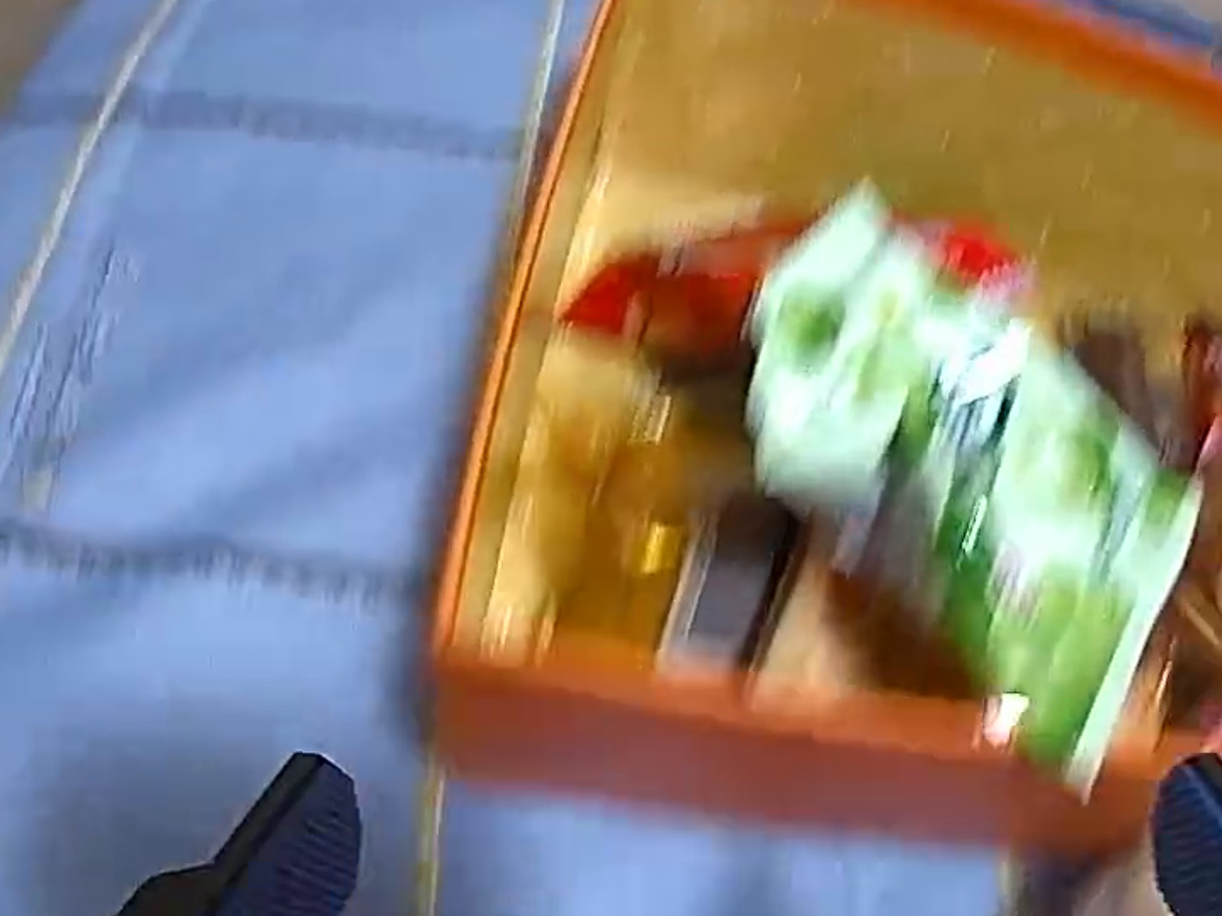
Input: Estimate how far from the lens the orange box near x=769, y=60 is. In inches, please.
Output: 11.6 inches.
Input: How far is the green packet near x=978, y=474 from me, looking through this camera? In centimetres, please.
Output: 18.9 centimetres.
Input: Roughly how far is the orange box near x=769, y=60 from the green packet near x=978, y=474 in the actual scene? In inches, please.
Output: 6.6 inches.
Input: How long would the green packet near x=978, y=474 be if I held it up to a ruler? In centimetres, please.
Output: 9.9 centimetres.
